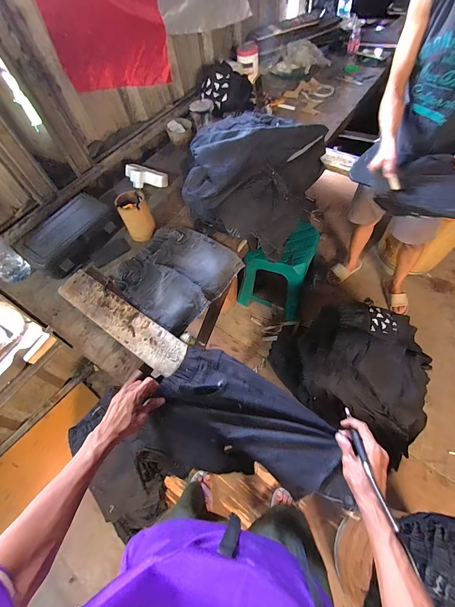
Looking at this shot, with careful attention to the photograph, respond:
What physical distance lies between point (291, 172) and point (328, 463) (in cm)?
85.2

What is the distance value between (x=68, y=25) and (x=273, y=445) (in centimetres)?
147.0

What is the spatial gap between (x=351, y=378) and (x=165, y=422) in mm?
812

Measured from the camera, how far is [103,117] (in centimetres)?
113.5

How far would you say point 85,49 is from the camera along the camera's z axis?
3.386 ft

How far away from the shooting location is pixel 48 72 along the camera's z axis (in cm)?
95.0

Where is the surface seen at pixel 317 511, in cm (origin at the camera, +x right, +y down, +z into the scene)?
(41.5, 96.3, 132.1)

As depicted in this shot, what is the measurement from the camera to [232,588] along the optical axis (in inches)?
13.90

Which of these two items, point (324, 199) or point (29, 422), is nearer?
point (29, 422)

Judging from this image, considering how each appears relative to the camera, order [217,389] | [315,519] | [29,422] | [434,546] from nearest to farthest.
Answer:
[217,389]
[434,546]
[315,519]
[29,422]

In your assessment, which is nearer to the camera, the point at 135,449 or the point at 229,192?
the point at 229,192

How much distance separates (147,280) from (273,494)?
1153mm

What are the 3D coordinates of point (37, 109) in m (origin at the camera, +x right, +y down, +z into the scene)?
(-0.636, -0.650, 0.953)

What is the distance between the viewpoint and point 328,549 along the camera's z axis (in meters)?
1.244

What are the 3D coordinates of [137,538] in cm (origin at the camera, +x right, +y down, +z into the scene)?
(-16.9, 44.0, 53.4)

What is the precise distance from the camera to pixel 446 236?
160.4cm

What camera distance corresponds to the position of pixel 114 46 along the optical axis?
111.6cm

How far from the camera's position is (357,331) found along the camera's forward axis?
1.090m

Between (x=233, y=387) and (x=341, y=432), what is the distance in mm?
249

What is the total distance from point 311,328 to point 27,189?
1.246 m

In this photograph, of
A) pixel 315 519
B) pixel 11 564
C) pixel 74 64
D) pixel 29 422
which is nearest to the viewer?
pixel 11 564

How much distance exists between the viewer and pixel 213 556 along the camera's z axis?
1.272 feet

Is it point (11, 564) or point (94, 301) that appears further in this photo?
point (94, 301)
